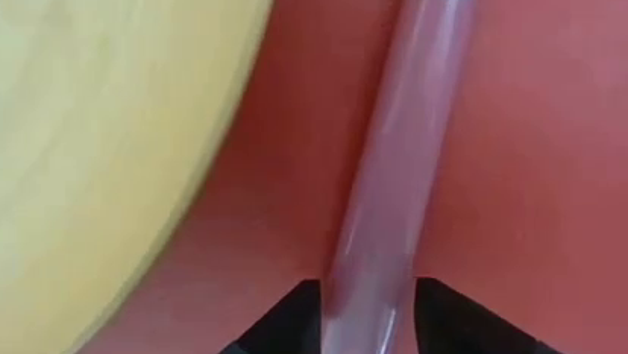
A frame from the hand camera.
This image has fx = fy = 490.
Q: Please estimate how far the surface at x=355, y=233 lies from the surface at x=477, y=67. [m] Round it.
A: I'd say 0.04 metres.
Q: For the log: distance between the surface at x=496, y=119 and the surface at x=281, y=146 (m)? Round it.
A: It's about 0.05 metres.
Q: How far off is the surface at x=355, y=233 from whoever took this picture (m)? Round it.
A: The depth is 0.11 metres.
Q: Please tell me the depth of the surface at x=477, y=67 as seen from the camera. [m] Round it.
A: I'd say 0.10 metres.
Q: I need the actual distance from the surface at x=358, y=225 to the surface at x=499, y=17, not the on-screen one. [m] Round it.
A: Roughly 0.05 metres in a straight line.
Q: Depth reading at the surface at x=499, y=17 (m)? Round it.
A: Depth: 0.10 metres.
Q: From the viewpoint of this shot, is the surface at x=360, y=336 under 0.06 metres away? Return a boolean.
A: false
